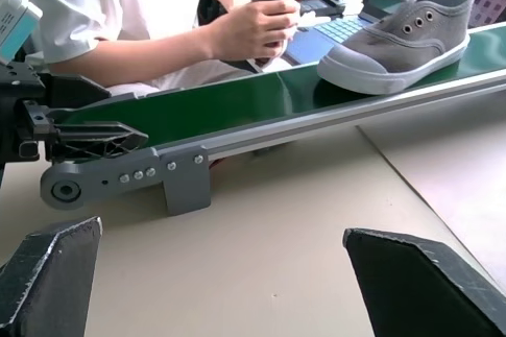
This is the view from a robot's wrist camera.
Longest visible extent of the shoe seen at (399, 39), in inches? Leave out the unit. 5.1
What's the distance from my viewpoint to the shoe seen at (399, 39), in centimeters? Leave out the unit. 32.9
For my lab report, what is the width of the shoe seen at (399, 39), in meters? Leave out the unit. 0.058
